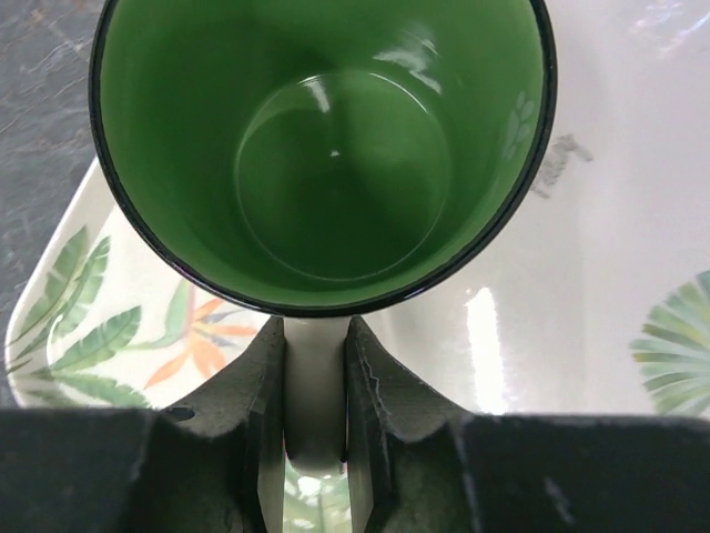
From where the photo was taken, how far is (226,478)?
0.05 m

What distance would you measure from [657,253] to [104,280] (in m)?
0.25

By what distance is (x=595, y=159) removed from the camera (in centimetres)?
20.3

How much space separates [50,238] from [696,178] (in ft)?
1.00

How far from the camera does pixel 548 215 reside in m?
0.20

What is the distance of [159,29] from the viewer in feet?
0.36

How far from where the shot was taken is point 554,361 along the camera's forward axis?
0.21 metres

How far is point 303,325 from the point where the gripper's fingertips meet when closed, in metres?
0.03

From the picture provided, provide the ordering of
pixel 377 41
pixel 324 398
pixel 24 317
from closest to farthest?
1. pixel 324 398
2. pixel 377 41
3. pixel 24 317

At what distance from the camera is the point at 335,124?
155 millimetres

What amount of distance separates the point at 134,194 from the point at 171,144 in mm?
27

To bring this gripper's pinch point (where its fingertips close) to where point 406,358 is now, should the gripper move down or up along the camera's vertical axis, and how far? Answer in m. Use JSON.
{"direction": "down", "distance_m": 0.023}

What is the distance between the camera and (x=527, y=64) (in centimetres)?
9.8

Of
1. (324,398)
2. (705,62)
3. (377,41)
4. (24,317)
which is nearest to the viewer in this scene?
(324,398)

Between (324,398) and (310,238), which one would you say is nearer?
(324,398)

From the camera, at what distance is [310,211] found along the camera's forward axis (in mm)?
155

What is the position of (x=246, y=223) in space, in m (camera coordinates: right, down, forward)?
(-0.035, -0.014, 0.152)

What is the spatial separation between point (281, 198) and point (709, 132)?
0.564 ft

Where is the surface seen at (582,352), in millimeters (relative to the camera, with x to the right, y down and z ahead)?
(94, 36, 204)

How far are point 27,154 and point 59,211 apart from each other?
0.122 ft

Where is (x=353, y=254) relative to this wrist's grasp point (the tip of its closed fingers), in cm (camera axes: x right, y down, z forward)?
(1.1, -2.1, 0.2)

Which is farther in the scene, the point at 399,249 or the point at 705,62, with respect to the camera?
the point at 705,62

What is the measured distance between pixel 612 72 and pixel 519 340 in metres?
0.12

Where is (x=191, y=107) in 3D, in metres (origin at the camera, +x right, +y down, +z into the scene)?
(-0.044, -0.043, 0.127)

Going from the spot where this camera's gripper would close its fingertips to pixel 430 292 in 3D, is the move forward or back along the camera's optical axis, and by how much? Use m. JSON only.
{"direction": "forward", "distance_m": 0.063}

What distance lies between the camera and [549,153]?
206 millimetres

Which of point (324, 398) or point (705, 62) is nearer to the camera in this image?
point (324, 398)
